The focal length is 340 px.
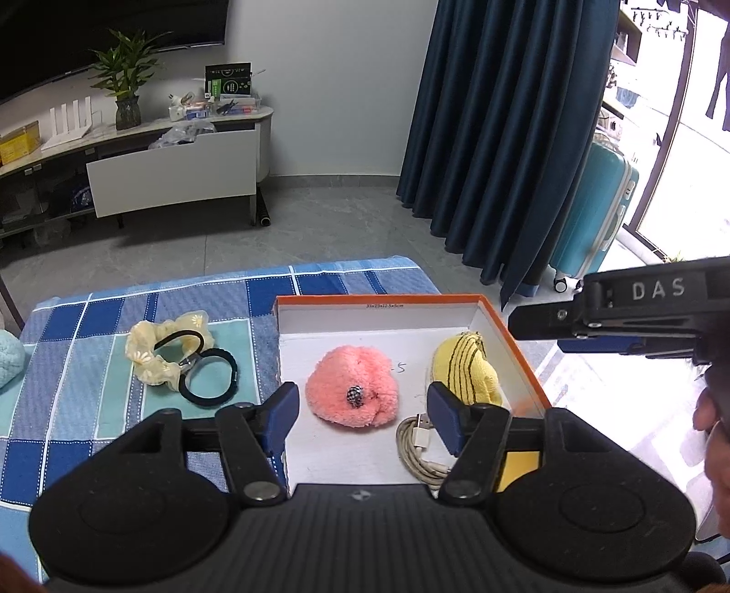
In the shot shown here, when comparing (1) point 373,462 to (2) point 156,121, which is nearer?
(1) point 373,462

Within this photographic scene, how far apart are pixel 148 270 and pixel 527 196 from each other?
128.0cm

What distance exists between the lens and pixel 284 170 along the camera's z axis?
1530 mm

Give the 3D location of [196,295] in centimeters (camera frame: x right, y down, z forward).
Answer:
(-20.1, -1.9, 37.6)

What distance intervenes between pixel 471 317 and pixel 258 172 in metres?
0.988

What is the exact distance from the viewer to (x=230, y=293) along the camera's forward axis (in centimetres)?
38.7

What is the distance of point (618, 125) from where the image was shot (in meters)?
1.245

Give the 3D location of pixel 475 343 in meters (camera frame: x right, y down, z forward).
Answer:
(0.101, 0.029, 0.294)

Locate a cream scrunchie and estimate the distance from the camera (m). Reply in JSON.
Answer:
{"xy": [156, 360], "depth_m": 0.260}

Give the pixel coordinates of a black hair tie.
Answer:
(210, 383)

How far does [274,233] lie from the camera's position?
1.253 metres

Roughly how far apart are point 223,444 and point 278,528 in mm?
34

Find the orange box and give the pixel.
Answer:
[511,346]

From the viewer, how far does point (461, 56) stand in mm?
1021

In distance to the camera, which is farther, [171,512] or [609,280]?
[609,280]

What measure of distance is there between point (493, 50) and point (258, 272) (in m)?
1.148

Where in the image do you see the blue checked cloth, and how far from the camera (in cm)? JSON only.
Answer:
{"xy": [91, 378], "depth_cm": 26.0}

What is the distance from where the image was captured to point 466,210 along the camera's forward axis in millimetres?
1191

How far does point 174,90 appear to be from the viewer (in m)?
1.016

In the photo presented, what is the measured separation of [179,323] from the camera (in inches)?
11.22

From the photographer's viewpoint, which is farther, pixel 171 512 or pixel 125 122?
pixel 125 122
